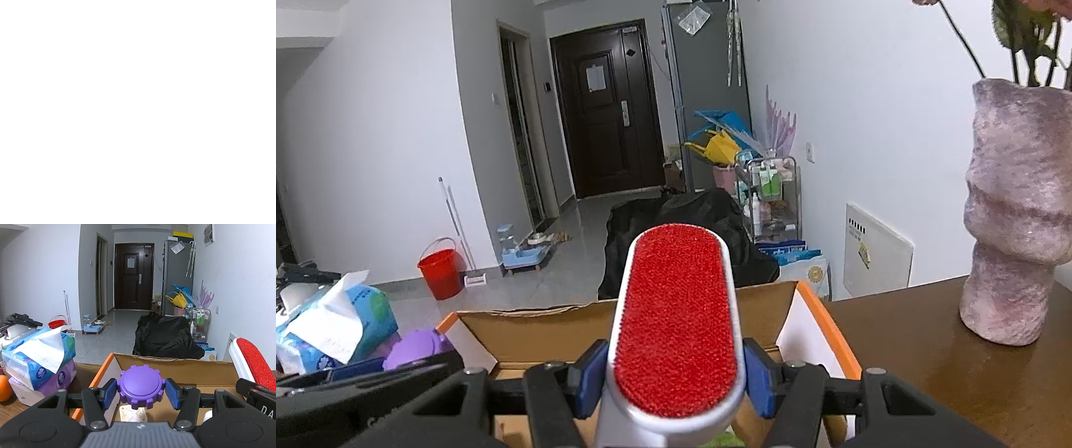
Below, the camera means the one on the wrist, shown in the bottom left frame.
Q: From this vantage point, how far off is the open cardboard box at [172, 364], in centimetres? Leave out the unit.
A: 29.6
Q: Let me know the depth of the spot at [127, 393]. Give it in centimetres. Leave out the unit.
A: 13.4
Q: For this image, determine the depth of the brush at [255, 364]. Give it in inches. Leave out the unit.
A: 5.6
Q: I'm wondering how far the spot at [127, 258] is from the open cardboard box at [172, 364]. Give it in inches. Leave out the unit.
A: 172.7
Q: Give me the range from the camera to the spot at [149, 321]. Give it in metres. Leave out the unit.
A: 1.321
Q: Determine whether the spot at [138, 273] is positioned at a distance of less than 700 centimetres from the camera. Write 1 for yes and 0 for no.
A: 1
